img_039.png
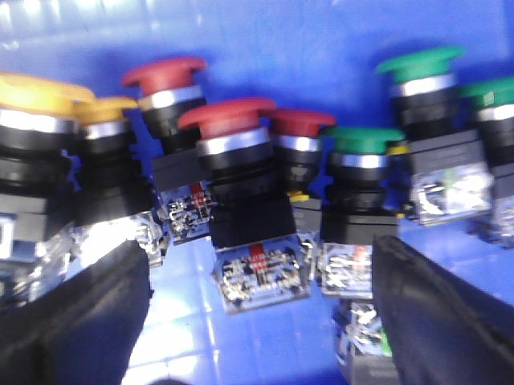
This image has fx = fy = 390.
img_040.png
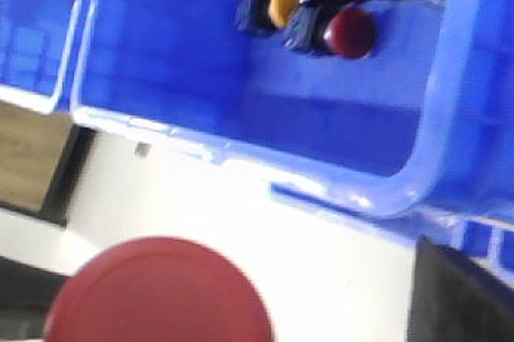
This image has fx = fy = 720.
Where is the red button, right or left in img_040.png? left
